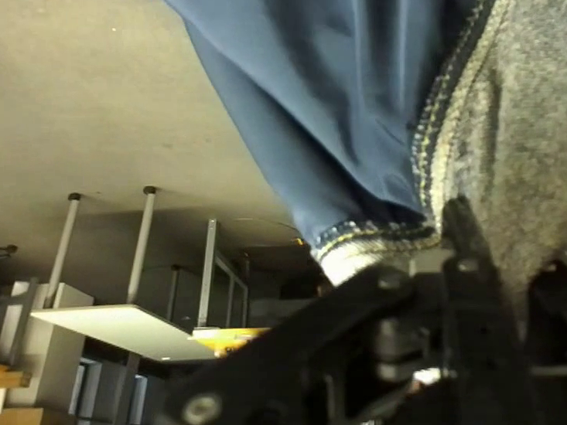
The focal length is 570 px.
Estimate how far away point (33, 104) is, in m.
2.643
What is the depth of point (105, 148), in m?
2.981
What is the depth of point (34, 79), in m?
2.482
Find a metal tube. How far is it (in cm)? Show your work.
Location: (151, 188)
Edges: (132, 303), (151, 186)
Size in the image = sqrt((151 - 132)**2 + (303 - 186)**2) = 119 px
Actual size ~ 69.6 cm
Distance from the camera = focal length * actual size / size in the image = 570 * 69.6 / 119 = 333.4 cm
